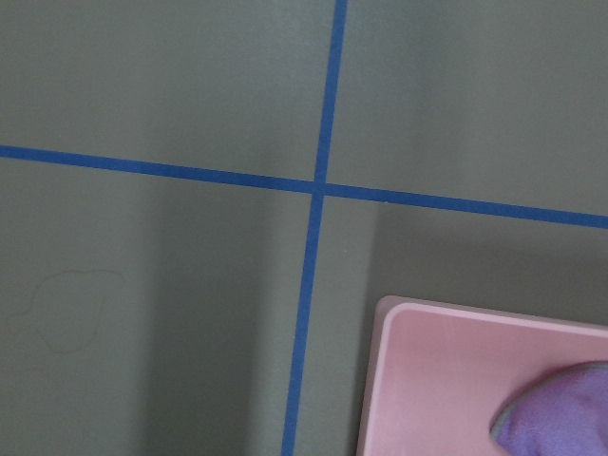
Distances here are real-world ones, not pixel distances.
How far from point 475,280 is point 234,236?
0.670ft

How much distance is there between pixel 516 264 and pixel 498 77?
0.513 feet

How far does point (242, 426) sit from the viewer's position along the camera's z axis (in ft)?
1.21

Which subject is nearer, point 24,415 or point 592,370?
point 592,370

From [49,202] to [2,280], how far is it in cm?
7.9

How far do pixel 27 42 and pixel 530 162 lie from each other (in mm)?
442

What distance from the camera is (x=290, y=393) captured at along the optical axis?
0.37m

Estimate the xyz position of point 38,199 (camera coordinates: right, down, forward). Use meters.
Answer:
(-0.229, -0.024, 0.376)

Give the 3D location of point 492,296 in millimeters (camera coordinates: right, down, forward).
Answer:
(155, 58, 363)

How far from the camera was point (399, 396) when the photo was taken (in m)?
0.36

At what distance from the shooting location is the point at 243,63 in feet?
1.22

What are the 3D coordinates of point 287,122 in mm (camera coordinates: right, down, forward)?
(-15, -88, 371)

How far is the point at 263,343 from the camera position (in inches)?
14.50

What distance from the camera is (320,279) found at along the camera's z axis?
368mm

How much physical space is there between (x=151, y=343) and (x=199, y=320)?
45 mm

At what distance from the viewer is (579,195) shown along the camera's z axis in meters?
0.36

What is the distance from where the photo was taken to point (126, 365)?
1.215 ft

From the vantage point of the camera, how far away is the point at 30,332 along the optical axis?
1.228 feet

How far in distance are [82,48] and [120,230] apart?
0.16 m
